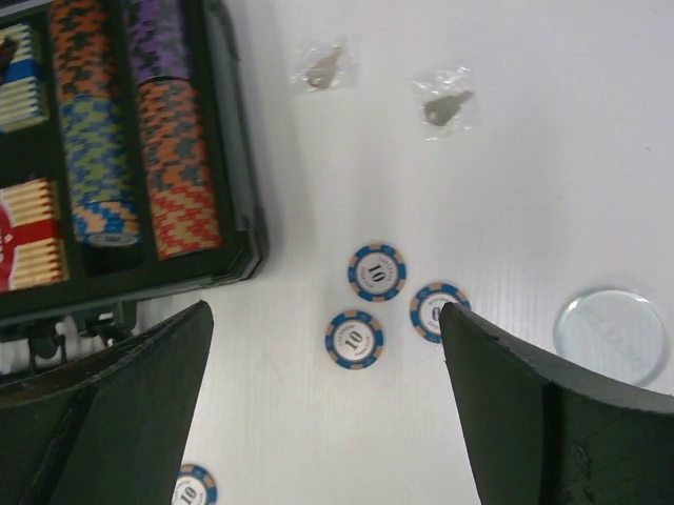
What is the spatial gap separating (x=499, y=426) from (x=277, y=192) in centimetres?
23.2

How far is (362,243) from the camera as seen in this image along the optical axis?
0.940ft

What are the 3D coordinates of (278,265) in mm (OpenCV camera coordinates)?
(-41, 7, 294)

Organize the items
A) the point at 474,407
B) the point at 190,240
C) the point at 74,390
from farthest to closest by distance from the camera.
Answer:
the point at 190,240, the point at 474,407, the point at 74,390

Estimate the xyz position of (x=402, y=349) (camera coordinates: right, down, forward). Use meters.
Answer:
(0.044, 0.063, 0.277)

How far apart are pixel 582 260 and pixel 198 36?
0.928 feet

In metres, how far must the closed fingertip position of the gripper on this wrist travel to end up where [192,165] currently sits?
0.14

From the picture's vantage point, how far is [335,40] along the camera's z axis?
300 mm

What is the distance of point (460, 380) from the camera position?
127mm

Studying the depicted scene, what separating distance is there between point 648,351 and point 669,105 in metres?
0.16

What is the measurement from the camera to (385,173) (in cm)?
28.8

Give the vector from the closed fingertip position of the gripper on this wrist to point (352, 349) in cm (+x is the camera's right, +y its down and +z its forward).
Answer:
(1.4, 4.4, 13.3)

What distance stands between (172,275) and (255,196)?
85 millimetres

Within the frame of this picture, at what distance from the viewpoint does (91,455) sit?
0.07 m

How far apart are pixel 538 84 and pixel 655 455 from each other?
0.28 metres

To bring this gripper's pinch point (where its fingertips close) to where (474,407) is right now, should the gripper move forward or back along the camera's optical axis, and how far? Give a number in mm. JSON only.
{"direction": "back", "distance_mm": 34}

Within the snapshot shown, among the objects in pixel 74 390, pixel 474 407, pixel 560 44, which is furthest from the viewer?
pixel 560 44

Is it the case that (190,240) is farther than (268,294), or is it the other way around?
(268,294)

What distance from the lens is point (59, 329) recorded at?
291mm

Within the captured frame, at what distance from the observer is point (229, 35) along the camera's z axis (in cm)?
28.9

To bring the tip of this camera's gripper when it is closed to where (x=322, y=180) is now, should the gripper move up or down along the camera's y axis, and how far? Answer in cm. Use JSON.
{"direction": "up", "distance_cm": 7.4}

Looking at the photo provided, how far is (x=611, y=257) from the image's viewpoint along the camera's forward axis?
0.862 feet

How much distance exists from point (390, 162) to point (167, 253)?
0.515 feet

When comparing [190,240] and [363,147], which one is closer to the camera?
[190,240]

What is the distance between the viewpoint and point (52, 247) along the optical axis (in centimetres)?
25.3

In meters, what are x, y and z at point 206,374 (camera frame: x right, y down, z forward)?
(-0.094, 0.085, 0.296)
